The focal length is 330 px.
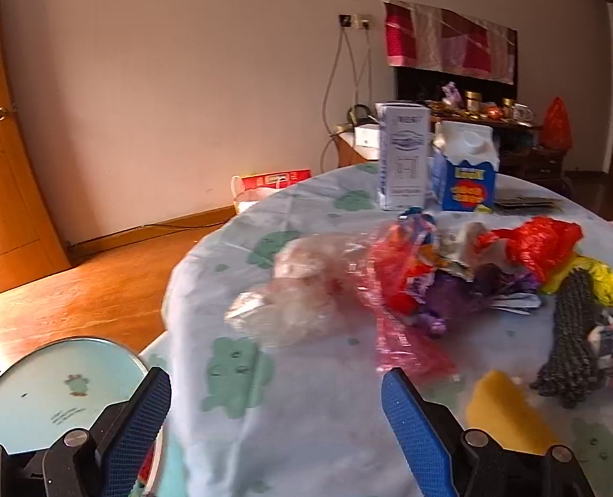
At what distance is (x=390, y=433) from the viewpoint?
16.2cm

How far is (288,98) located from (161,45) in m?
0.712

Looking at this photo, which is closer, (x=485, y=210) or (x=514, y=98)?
(x=485, y=210)

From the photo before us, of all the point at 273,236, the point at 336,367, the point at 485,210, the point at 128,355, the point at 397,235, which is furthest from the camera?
the point at 485,210

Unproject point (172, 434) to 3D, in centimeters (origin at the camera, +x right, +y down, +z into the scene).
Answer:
(-8.6, 12.0, 17.8)

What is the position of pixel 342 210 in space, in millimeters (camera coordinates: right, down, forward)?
(45, -48, 412)

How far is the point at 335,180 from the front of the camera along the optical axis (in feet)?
1.602

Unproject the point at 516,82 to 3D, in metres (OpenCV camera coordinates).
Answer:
(1.375, -1.114, 1.636)

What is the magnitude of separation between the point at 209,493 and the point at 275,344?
0.113 meters

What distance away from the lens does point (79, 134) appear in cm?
134.7

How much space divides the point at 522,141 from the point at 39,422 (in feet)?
7.424

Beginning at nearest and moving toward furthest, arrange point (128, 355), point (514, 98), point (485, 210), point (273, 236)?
point (128, 355)
point (273, 236)
point (485, 210)
point (514, 98)

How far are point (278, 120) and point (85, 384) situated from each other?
160.8 centimetres

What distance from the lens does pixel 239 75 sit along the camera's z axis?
148.0 cm

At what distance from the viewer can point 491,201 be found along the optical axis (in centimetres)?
39.6

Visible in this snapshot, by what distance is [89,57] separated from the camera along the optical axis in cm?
117.7

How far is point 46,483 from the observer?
0.131 ft

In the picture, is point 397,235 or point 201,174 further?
point 201,174

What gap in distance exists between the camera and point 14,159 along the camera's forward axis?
1.151 metres

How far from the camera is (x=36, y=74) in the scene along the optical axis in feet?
3.568

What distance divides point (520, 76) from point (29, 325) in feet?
10.644

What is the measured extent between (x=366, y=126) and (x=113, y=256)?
58.08 inches

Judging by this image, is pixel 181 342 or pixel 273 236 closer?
pixel 181 342
